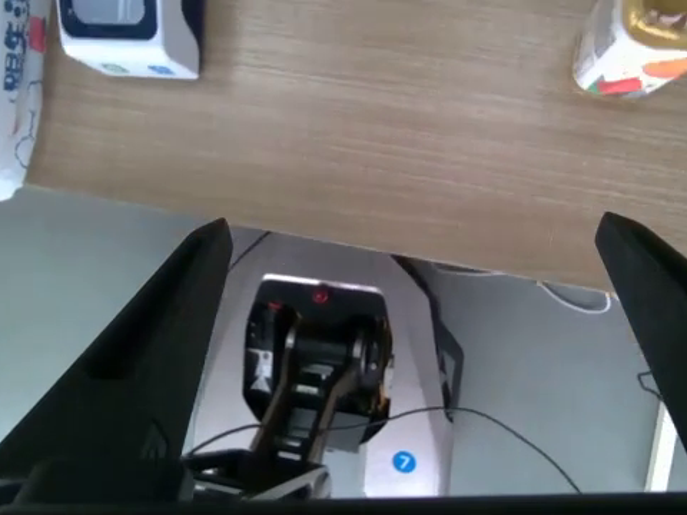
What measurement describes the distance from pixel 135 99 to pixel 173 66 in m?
0.065

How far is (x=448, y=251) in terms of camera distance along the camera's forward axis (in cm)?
36.2

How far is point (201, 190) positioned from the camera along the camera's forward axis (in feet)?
1.344

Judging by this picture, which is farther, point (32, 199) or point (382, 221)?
point (32, 199)

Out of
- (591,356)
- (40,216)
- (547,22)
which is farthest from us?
(40,216)

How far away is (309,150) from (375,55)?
0.091 meters

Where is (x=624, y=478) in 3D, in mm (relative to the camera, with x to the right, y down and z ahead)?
(680, 536, 1076)

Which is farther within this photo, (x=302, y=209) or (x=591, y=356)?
(x=591, y=356)

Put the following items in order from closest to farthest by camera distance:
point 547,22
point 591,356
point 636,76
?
point 636,76 → point 547,22 → point 591,356

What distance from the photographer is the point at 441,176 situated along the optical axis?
358 mm

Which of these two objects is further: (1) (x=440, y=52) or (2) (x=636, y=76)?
(1) (x=440, y=52)

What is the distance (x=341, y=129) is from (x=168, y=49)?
144mm

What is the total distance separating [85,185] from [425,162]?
12.25 inches

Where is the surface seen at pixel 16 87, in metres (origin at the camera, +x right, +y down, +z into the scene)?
(-0.287, -0.149, 0.425)

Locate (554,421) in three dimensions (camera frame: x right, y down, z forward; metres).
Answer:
(0.518, 0.402, 1.107)

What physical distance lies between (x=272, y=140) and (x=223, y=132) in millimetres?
45

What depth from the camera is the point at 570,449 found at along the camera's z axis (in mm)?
1103

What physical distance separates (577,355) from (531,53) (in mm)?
943

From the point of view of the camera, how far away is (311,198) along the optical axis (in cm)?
38.6

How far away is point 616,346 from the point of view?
1058mm

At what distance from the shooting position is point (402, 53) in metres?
0.357

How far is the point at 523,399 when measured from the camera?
112.1 cm

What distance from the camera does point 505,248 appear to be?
0.351 metres
